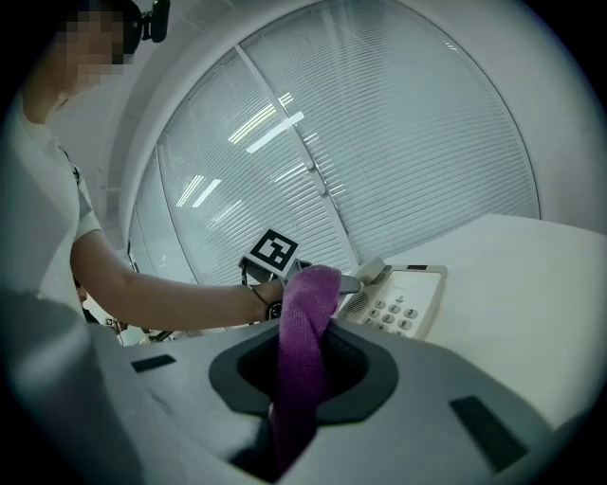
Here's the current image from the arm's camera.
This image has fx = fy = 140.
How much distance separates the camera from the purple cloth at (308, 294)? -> The purple cloth at (308, 294) sits about 3.4 inches away.
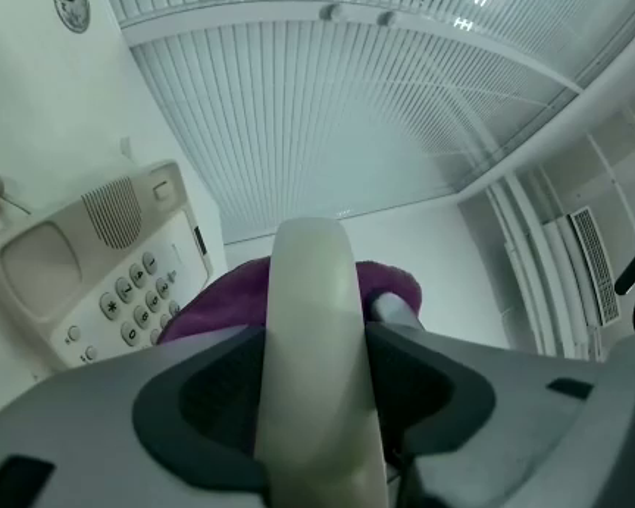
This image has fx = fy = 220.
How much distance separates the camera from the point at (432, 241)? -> The point at (432, 241) sits about 59.1 inches away.
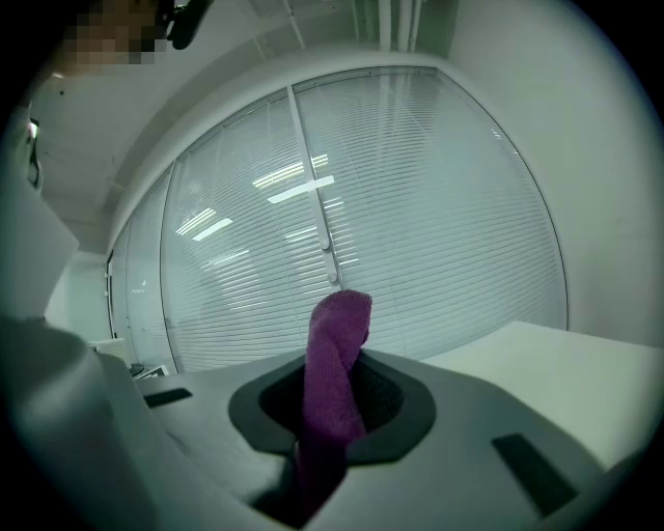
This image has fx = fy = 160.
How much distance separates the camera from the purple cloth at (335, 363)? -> The purple cloth at (335, 363) sits about 2.8 inches away.
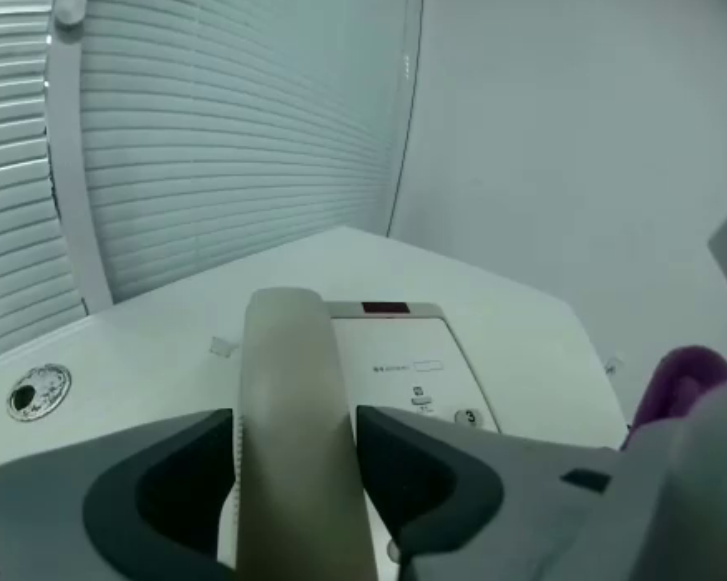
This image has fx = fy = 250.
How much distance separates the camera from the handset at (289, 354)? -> The handset at (289, 354) sits about 3.9 inches away.
